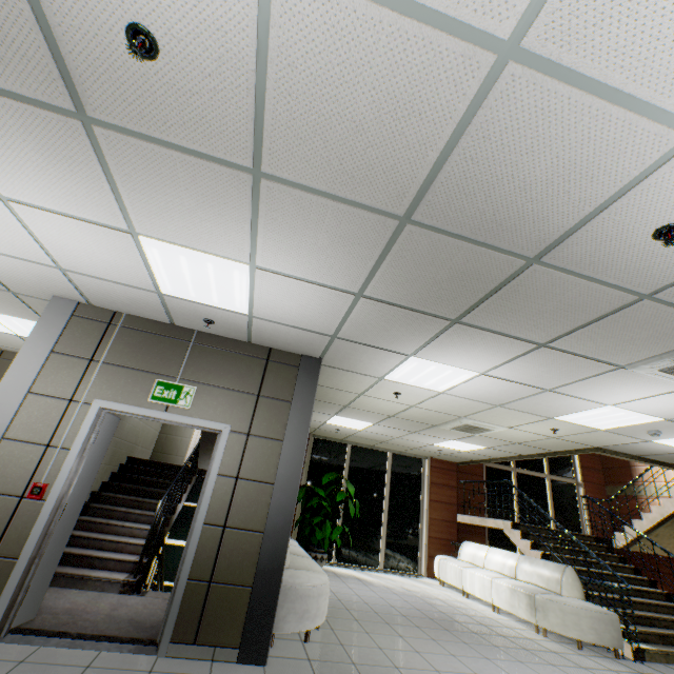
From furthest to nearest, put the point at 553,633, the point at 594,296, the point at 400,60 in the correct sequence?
the point at 553,633 → the point at 594,296 → the point at 400,60

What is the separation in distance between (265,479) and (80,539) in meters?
3.54

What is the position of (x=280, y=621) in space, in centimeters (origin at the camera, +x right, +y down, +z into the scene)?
(-64, 321, 380)

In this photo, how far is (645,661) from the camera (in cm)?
536

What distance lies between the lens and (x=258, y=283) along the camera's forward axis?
3248 millimetres

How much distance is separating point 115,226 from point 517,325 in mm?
3701

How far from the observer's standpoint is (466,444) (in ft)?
27.9

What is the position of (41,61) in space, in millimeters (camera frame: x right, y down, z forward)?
(-1492, -1391, 1702)

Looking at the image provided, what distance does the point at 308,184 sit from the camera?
6.99 ft

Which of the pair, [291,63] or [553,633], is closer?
[291,63]

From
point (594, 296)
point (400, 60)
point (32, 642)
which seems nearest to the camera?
point (400, 60)

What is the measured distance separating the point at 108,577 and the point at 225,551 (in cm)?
232

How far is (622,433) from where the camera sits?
5727mm

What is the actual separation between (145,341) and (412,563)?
32.1 ft

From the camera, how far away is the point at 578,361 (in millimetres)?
3689

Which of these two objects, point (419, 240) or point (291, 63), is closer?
point (291, 63)

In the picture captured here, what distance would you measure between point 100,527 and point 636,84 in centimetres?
772

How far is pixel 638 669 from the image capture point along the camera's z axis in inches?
196

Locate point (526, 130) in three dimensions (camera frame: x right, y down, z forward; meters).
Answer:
(0.93, -1.01, 1.65)

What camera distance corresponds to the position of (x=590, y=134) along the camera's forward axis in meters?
1.62

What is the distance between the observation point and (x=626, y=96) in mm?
1478

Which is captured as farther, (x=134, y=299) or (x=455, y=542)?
(x=455, y=542)

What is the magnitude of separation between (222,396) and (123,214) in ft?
7.67
